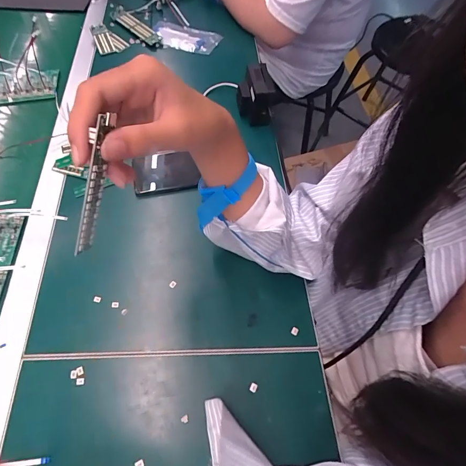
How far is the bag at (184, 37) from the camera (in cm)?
69.8
